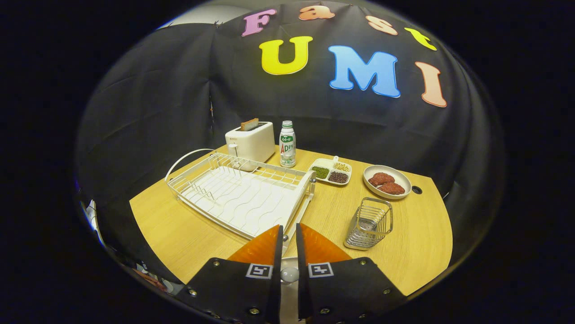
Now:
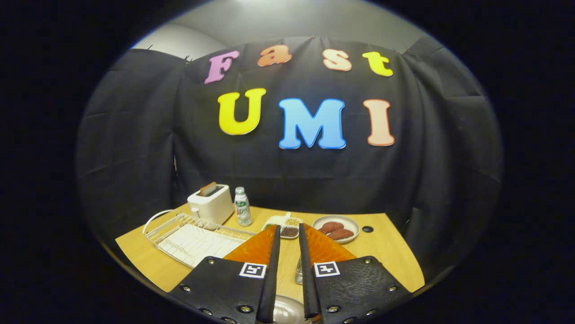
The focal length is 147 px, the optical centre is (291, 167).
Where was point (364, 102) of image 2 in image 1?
[416, 63]
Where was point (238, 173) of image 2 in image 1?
[283, 112]
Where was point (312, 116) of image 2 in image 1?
[365, 63]
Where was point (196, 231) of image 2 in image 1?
[231, 173]
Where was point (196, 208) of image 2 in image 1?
[235, 143]
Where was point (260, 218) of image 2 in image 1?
[305, 159]
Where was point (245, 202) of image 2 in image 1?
[292, 137]
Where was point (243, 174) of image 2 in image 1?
[288, 113]
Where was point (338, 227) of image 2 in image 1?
[389, 179]
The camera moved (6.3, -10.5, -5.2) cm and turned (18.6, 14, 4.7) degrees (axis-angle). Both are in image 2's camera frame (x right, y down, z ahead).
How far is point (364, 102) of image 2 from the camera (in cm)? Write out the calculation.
Same point in image 1: (416, 63)
Lens distortion: too large to triangulate
Estimated depth ≈ 69.8 cm
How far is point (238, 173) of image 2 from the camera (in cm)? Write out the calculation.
Same point in image 1: (283, 112)
Lens distortion: too large to triangulate
Estimated depth ≈ 83.6 cm
